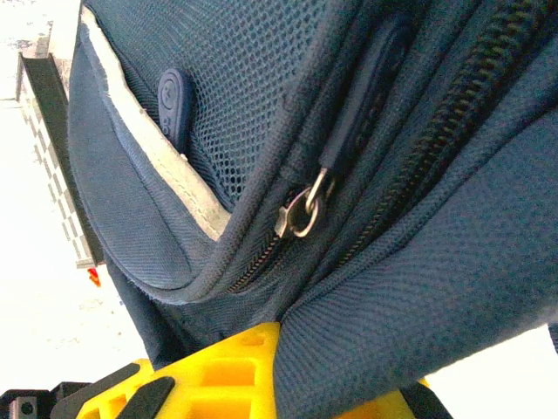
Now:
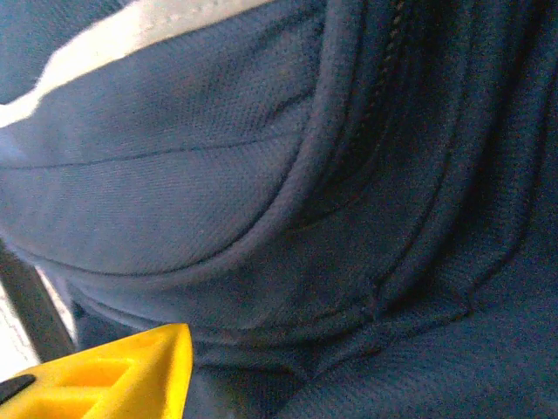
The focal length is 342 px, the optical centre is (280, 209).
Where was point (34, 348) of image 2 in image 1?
[86, 240]
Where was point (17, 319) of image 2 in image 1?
[75, 214]
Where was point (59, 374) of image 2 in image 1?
on the gripper
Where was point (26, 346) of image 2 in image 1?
[78, 236]
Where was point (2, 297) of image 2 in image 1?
[63, 192]
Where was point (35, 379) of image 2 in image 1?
on the gripper
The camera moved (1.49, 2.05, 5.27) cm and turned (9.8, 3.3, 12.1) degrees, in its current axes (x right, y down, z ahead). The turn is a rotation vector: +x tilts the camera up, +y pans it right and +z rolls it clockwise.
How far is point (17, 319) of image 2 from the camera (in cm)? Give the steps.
Match in image 1: (75, 214)
Lens distortion: small
With the camera's turn undone = (75, 214) rotated by (-9.8, -3.3, -12.1) degrees = (53, 323)
Shift in x = 53 − 17 = 36 px
Pixels from centre = 53 − 280 = -227 px
Depth = (focal length × move right − pixels from centre × move ahead) / shift = (342 × 1.49 − (-227) × 5.27) / 36 = (509.58 − (-1196.29)) / 36 = 1705.87 / 36 = 47.4 cm
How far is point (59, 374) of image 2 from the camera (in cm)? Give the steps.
Match in image 1: it moves with the camera, so can't triangulate
Depth ≈ 6.6 cm
